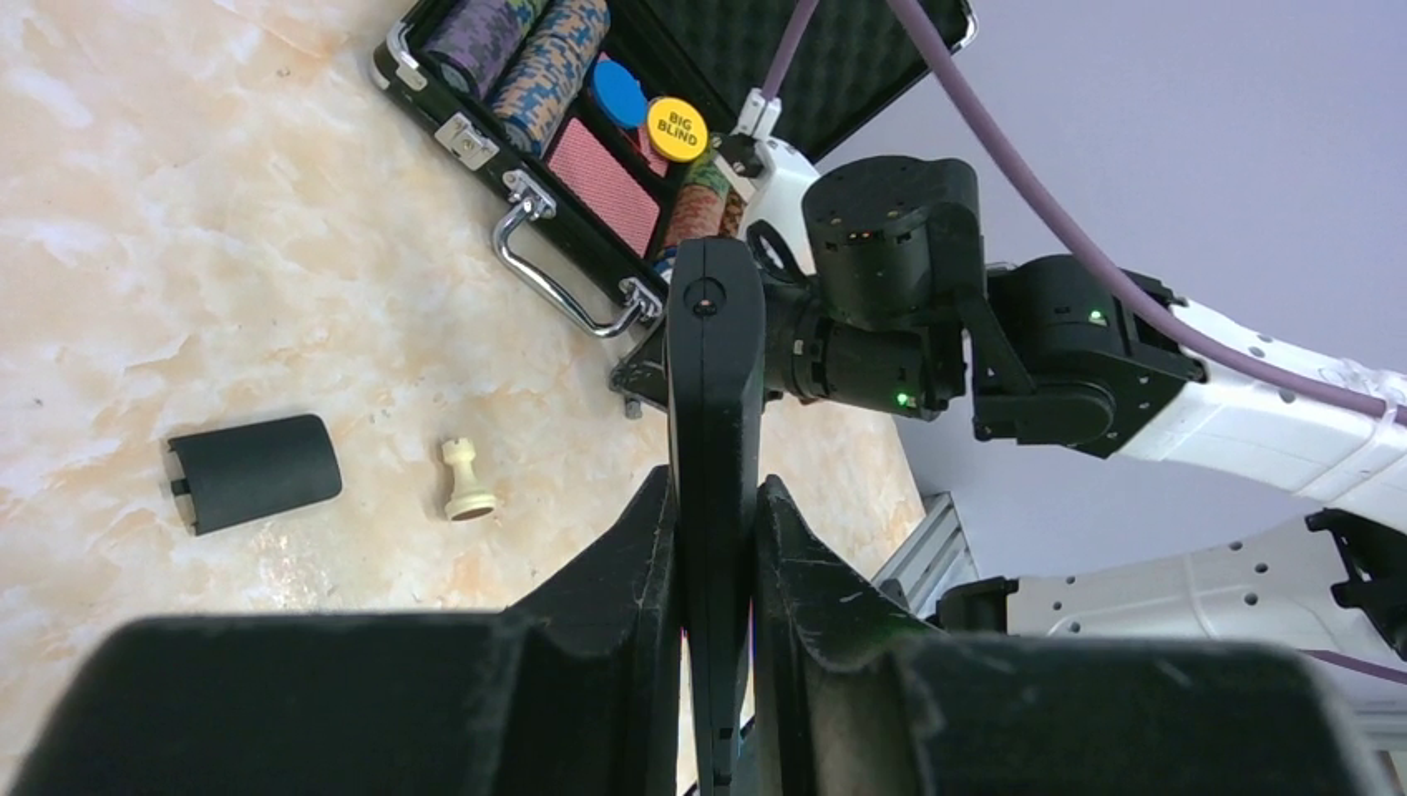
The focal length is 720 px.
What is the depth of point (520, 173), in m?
0.404
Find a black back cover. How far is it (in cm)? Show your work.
Position in the image: (253, 471)
Edges: (243, 426), (265, 516)
Span in the image = sqrt((265 - 243)**2 + (516 - 426)**2) = 93 px
True span ~ 3.8 cm
Depth = focal length * true span / span in the image = 720 * 3.8 / 93 = 29.4 cm
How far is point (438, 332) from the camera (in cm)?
37.5
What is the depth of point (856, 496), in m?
0.688
